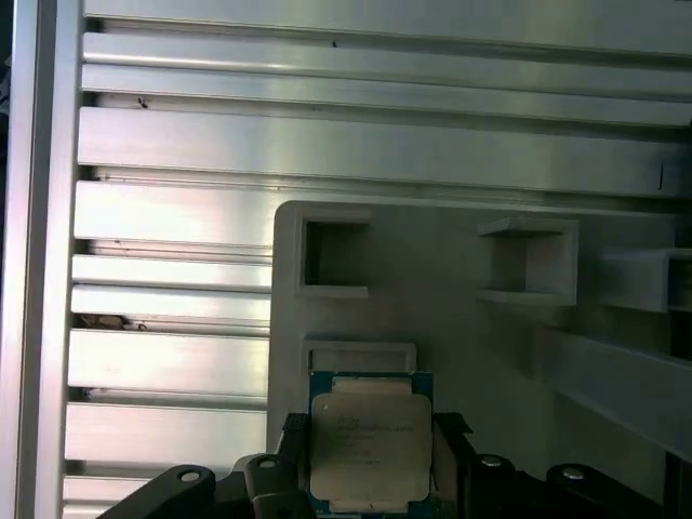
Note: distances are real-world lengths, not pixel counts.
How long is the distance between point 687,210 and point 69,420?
360 millimetres

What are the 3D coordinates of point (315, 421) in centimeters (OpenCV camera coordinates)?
(-1.0, 5.5, 15.1)

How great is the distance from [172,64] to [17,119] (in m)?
0.087

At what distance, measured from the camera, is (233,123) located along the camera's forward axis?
23.0 centimetres

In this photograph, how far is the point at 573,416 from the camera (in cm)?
23.1

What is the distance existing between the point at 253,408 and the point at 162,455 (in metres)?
0.056

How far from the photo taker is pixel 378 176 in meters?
0.233

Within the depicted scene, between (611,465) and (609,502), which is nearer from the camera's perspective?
(609,502)

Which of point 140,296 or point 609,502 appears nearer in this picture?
point 609,502

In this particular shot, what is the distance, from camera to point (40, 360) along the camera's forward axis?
0.747 ft

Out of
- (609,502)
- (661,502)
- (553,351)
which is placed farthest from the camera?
(661,502)

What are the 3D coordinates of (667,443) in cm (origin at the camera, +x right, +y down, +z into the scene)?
(10.7, 5.9, 14.0)

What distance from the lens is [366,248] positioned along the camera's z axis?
226 millimetres

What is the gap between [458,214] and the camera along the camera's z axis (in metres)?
0.227

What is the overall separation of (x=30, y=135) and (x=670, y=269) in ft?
1.100

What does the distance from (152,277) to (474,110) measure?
0.646 feet

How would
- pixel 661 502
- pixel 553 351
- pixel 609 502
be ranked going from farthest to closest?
pixel 661 502 > pixel 553 351 > pixel 609 502

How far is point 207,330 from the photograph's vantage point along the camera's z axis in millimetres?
231

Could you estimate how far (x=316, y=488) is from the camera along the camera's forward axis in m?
0.151

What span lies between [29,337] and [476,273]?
0.791 feet

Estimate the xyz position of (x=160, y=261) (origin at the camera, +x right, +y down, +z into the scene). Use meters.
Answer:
(-0.099, -0.003, 0.230)

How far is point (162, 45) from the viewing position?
0.229m

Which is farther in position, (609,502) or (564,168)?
(564,168)
